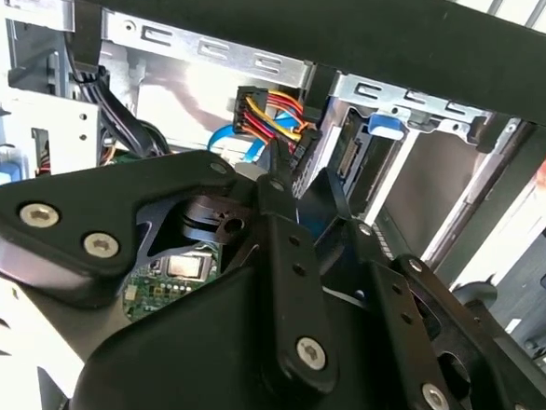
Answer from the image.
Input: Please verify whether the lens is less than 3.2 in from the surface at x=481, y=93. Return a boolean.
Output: false
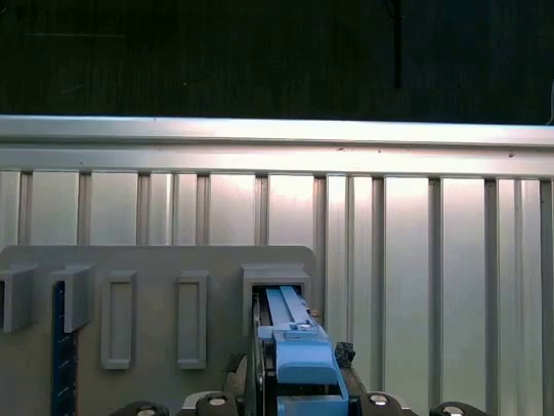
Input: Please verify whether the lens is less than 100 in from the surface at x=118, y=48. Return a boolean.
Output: true
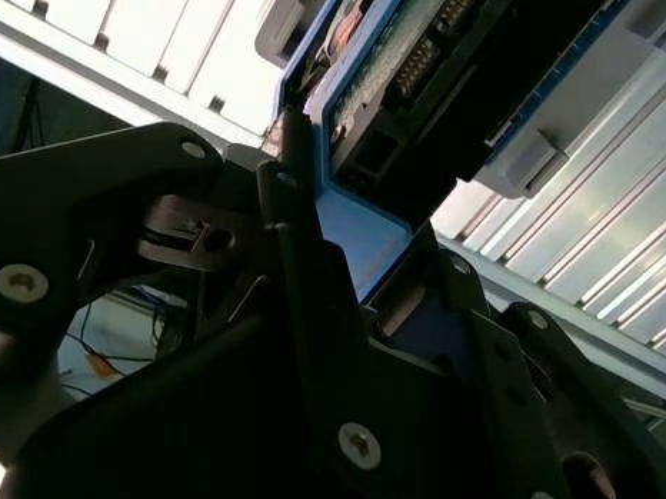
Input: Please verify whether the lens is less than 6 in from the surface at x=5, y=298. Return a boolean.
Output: true
